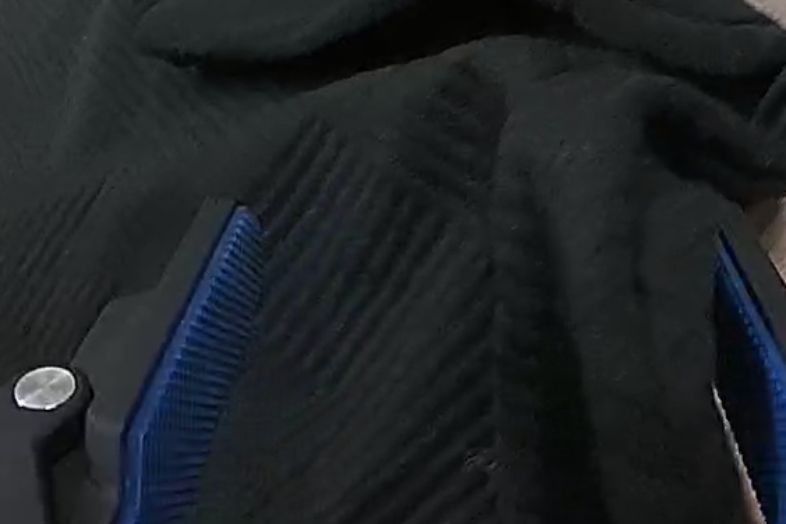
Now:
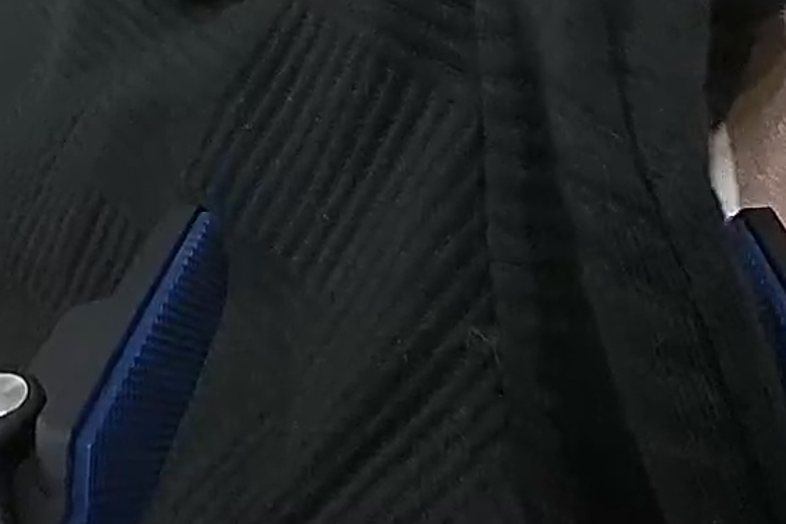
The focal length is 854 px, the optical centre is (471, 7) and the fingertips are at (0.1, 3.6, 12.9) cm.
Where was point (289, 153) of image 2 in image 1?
[305, 263]
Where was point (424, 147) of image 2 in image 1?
[437, 272]
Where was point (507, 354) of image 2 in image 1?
[504, 483]
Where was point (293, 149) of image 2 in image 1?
[310, 260]
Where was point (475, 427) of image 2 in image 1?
out of view
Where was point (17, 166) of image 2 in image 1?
[30, 233]
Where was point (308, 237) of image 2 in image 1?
[321, 342]
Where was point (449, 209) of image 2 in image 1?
[457, 333]
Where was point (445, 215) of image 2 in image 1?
[453, 338]
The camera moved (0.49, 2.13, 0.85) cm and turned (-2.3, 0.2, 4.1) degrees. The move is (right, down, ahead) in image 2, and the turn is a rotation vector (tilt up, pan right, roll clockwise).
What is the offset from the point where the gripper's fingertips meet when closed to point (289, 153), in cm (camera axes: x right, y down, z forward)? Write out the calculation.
In image 1: (305, 263)
Lens distortion: too large to triangulate
Estimated depth ≈ 17.5 cm
Right of the camera = (x - centre x) × depth / focal length = (289 - 471) × 17.5 / 854 = -3.7 cm
Down from the camera = (y - centre y) × depth / focal length = (153 - 7) × 17.5 / 854 = 3.0 cm
Offset = (right, down, depth) - fingertips = (-3.7, 3.0, 17.5) - (0.1, 3.6, 12.9) = (-3.8, -0.6, 4.6) cm
If I closed now, would that point be between the fingertips? no
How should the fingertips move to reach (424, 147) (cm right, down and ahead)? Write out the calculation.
In image 1: (437, 272)
Lens distortion: too large to triangulate
Estimated depth ≈ 15.9 cm
Right of the camera = (x - centre x) × depth / focal length = (424 - 471) × 15.9 / 854 = -0.9 cm
Down from the camera = (y - centre y) × depth / focal length = (147 - 7) × 15.9 / 854 = 2.6 cm
Offset = (right, down, depth) - fingertips = (-0.9, 2.6, 15.9) - (0.1, 3.6, 12.9) = (-1.0, -1.0, 3.0) cm
If I closed now, would that point be between the fingertips? no
